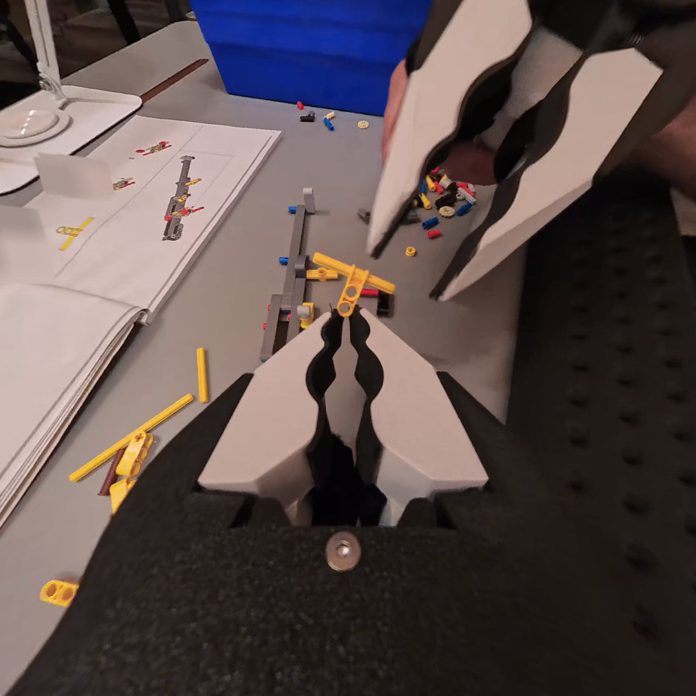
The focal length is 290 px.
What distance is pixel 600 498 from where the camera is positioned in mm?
132

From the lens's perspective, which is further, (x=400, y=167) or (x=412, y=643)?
(x=400, y=167)

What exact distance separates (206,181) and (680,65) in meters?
0.326

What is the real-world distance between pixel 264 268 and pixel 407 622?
0.234 meters

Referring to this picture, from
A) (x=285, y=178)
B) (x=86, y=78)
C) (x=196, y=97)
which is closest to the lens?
(x=285, y=178)

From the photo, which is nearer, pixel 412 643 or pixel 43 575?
pixel 412 643

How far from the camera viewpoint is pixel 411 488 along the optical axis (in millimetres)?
66

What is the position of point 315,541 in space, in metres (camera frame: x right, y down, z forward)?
(-0.006, 0.034, 0.051)

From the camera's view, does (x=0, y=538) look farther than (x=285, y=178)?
No

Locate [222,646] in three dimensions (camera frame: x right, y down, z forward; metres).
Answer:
(-0.017, 0.041, 0.040)

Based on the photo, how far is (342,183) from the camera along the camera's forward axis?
290mm

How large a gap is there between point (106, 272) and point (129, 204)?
0.089m

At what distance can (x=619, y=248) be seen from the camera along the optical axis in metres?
0.208

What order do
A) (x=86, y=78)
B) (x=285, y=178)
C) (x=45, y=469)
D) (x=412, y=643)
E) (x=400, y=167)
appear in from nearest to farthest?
(x=412, y=643)
(x=400, y=167)
(x=45, y=469)
(x=285, y=178)
(x=86, y=78)

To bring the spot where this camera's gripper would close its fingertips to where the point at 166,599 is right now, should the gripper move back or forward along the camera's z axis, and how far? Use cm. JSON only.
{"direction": "back", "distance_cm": 10.8}

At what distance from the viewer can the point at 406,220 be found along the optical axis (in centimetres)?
25.6

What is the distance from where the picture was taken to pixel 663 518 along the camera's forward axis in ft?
0.418

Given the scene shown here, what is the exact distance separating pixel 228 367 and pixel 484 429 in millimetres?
164

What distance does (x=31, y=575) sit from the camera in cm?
14.1

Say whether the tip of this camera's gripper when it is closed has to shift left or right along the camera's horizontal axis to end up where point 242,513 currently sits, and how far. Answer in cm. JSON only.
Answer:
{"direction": "left", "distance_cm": 2.1}

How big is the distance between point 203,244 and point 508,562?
0.279 metres

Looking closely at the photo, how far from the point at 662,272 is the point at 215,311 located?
0.310 metres

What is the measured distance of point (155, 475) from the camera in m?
0.065

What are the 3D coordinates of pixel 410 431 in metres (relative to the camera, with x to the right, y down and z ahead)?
(0.016, 0.022, 0.076)

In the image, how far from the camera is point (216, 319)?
0.213 meters

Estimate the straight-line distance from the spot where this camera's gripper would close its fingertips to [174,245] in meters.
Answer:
0.187

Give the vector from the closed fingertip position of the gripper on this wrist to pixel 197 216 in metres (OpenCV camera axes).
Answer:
(-0.136, -0.104, 0.111)
